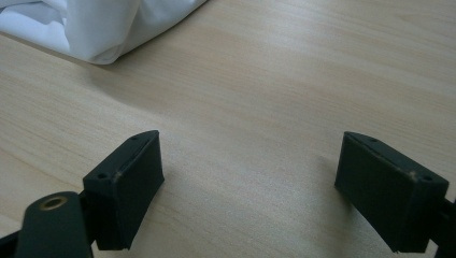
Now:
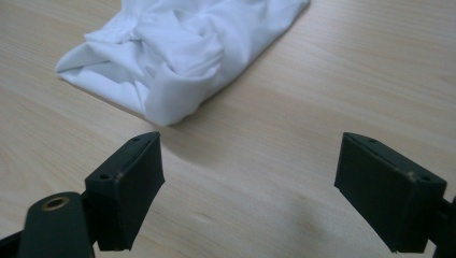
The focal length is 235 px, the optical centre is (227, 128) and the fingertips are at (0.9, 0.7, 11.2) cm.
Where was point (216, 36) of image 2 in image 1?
out of view
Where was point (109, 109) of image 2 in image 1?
[34, 53]
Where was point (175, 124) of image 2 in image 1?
[108, 64]
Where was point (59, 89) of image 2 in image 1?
out of view
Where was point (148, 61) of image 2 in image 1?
out of view
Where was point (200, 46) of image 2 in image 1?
out of view
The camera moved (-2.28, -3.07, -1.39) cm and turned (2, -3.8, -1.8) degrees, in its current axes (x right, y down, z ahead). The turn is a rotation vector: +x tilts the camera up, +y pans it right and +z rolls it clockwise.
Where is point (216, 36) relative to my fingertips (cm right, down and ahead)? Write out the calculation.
Same point in image 1: out of view, so can't triangulate
Depth ≈ 14.2 cm
Right of the camera = (x − centre x) × depth / focal length = (216 − 227) × 14.2 / 235 = -0.7 cm
Down from the camera = (y − centre y) × depth / focal length = (36 − 128) × 14.2 / 235 = -5.6 cm
Offset = (right, down, depth) − fingertips = (-0.7, -5.6, 14.2) − (0.9, 0.7, 11.2) = (-1.6, -6.3, 3.0) cm
Between the fingers? no
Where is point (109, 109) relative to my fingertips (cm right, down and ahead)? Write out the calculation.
Same point in image 1: (34, 53)
Lens distortion: small
Corrected for the turn = (34, 53) rotated by (-2, 3.8, 1.8) degrees = (63, 60)
Disparity in y = 60 − 109 = -49 px
Pixels from centre = 60 − 128 = -68 px
Depth = (focal length × move down − pixels from centre × move ahead) / disparity = (235 × (-3.07) − (-68) × (-1.39)) / (-49) = (-721.45 − 94.52) / (-49) = -815.97 / (-49) = 16.7 cm
Right of the camera = (x − centre x) × depth / focal length = (109 − 227) × 16.7 / 235 = -8.4 cm
Down from the camera = (y − centre y) × depth / focal length = (109 − 128) × 16.7 / 235 = -1.4 cm
Offset = (right, down, depth) − fingertips = (-8.4, -1.4, 16.7) − (0.9, 0.7, 11.2) = (-9.3, -2.1, 5.5) cm
Between the fingers? no
